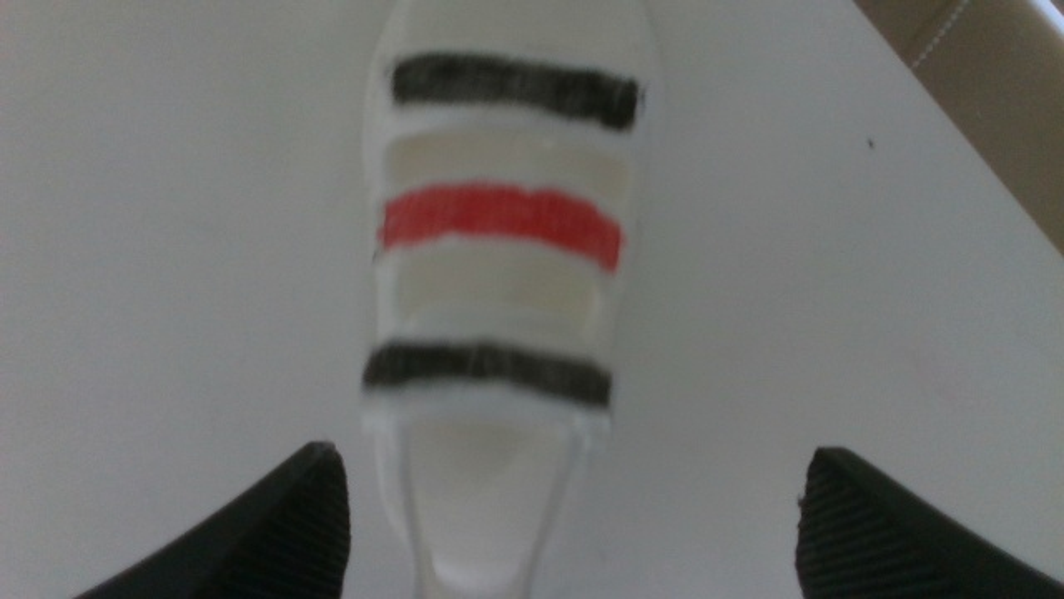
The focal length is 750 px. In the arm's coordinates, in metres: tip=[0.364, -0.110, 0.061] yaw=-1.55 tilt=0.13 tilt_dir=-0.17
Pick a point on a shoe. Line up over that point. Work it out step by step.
Shoe: at (501, 268)
Spot straight below the gripper: (557, 439)
Gap right in the picture ≈ -0.010 m
Gap up in the picture ≈ 0.037 m
Picture right, in the arm's axes = (cos(yaw), sin(yaw)) = (cos(-1.55), sin(-1.55)) = (0.021, -1.000)
Picture up, in the arm's axes = (-sin(yaw), cos(yaw)) = (1.000, 0.021)
Move = gap right · picture right + gap up · picture up = -0.010 · (0.021, -1.000) + 0.037 · (1.000, 0.021) = (0.037, 0.011) m
New position = tip + move = (0.364, -0.110) + (0.037, 0.011) = (0.401, -0.099) m
Length of the move = √(0.037² + 0.011²) = 0.039 m
Lined up already (within 0.02 m)? 0.039 ≥ 0.02, so no
